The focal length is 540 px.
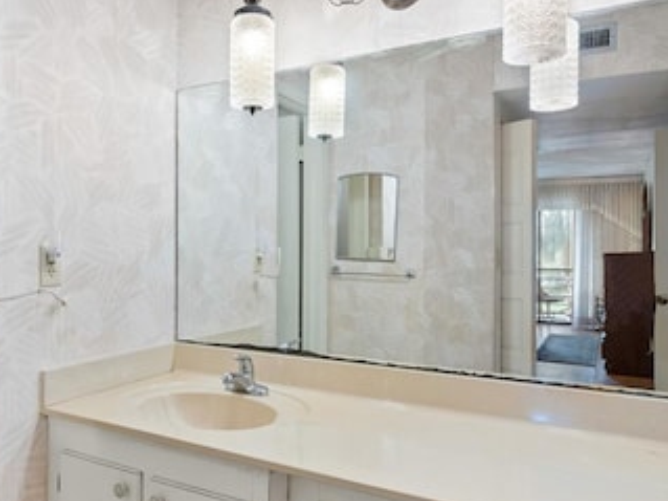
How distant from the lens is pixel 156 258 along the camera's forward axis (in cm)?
179

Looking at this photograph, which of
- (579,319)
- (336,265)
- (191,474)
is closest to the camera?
(191,474)

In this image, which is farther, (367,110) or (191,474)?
(367,110)

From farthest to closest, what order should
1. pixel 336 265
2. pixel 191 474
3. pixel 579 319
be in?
pixel 336 265, pixel 579 319, pixel 191 474

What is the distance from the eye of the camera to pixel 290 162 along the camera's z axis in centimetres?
175

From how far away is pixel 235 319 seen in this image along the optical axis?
185 cm

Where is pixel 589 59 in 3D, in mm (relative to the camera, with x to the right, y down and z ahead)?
(591, -452, 1368)

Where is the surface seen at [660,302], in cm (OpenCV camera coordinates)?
(74, 12, 136)

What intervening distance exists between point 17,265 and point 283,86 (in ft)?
3.13

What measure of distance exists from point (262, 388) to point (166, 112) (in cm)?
99

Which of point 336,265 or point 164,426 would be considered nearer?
point 164,426

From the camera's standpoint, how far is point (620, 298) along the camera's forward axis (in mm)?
1400

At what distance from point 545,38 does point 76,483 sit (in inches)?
59.8

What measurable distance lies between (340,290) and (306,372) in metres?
0.27

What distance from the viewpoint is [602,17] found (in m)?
1.35

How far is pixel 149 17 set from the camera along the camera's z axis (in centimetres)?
174

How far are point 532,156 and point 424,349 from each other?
58 cm

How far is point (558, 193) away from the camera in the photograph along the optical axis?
4.59 feet

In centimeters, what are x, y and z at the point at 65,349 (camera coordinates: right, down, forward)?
(-76, 28, 146)

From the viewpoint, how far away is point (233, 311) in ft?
6.08

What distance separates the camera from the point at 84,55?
4.95ft

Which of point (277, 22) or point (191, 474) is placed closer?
point (191, 474)

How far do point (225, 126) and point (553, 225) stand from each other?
1085 mm
